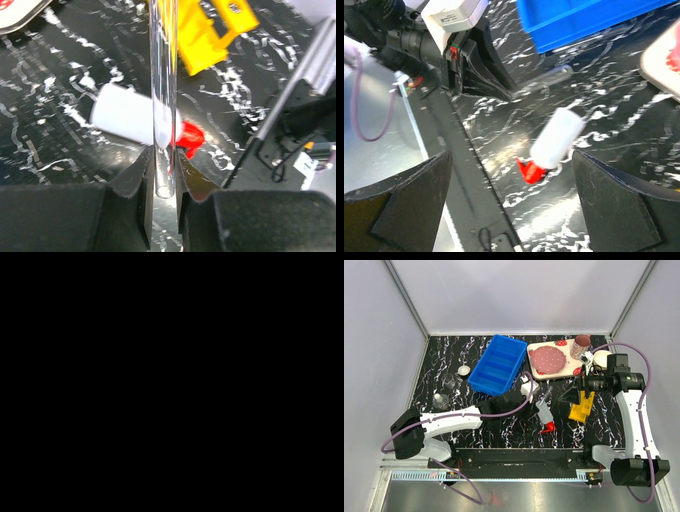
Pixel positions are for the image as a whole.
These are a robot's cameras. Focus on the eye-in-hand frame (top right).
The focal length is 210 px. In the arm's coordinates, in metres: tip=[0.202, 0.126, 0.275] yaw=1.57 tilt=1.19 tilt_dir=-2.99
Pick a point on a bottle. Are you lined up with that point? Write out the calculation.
Bottle: at (556, 137)
Going straight down, the gripper lands at: (565, 176)
Gap right in the picture ≈ -0.002 m
Gap up in the picture ≈ 0.062 m
Picture right, in the arm's axes = (cos(yaw), sin(yaw)) = (cos(1.57), sin(1.57)) = (0.001, 1.000)
Picture up, in the arm's axes = (-sin(yaw), cos(yaw)) = (-1.000, 0.001)
Move = gap right × picture right + gap up × picture up = -0.002 × (0.001, 1.000) + 0.062 × (-1.000, 0.001) = (-0.062, -0.002) m
New position = tip + move = (0.202, 0.126) + (-0.062, -0.002) = (0.140, 0.124) m
Distance to move = √((-0.062)² + (-0.002)²) = 0.062 m
Lined up (within 0.02 m)? 0.062 ≥ 0.02, so no
